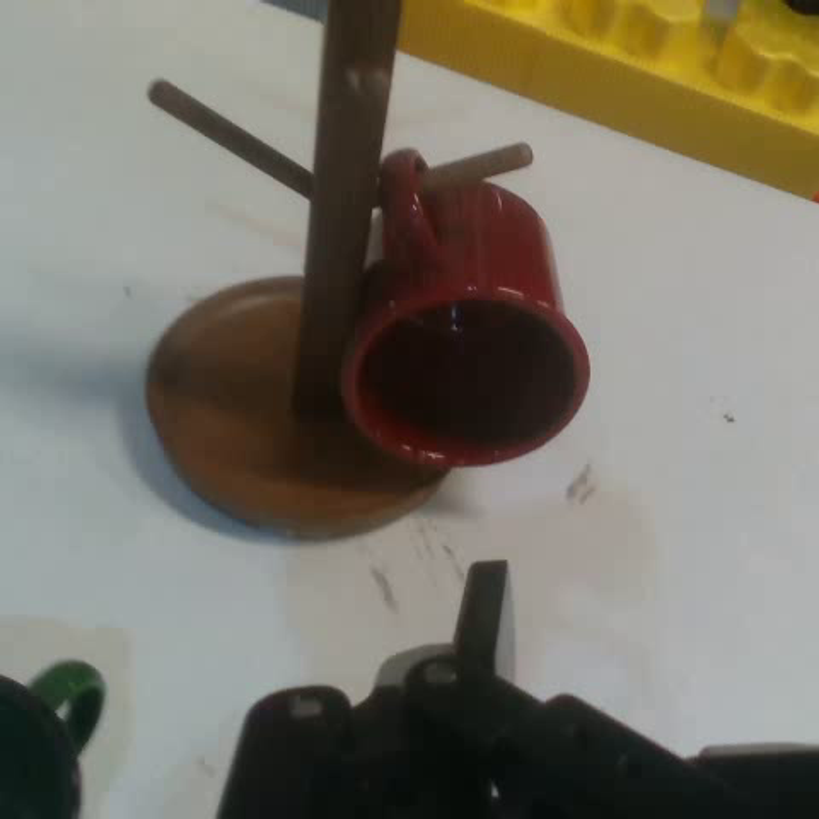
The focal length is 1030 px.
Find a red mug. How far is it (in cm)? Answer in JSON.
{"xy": [468, 367], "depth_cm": 48.7}
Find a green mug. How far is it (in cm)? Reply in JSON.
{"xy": [46, 715], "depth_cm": 30.2}
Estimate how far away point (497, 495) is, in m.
0.49
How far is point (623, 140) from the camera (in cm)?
70.3
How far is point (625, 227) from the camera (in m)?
0.64
